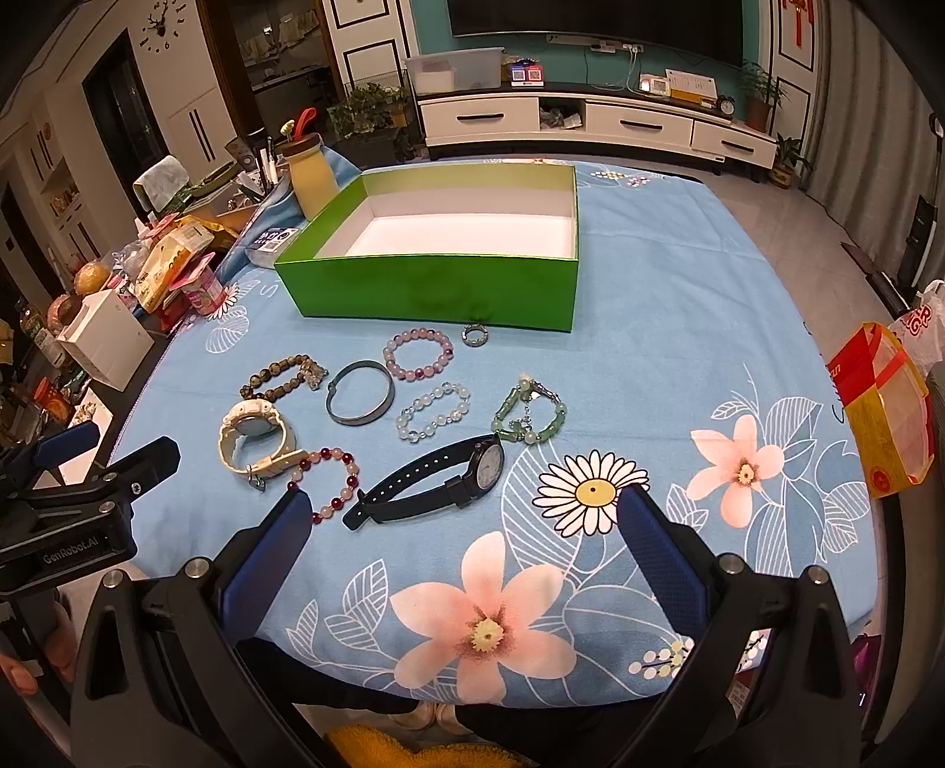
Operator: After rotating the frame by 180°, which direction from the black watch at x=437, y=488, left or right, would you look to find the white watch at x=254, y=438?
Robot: right
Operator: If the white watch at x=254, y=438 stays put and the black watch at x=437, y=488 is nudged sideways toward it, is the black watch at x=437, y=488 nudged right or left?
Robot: left
